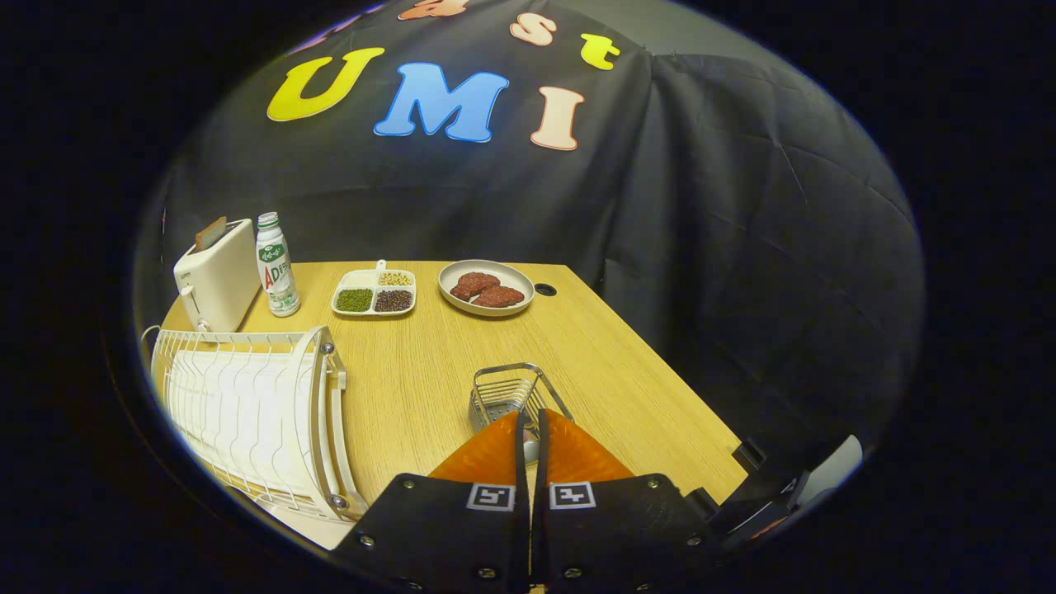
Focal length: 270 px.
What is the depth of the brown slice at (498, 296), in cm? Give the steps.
True size ≈ 8.7 cm
Endpoints: (478, 296), (524, 296)
Apparent size = 524 - 478 = 46 px
Distance from the camera = focal length × true size / apparent size = 270 × 8.7 / 46 = 51.1 cm
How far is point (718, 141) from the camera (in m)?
0.594
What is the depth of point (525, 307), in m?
0.501
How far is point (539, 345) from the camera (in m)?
0.432
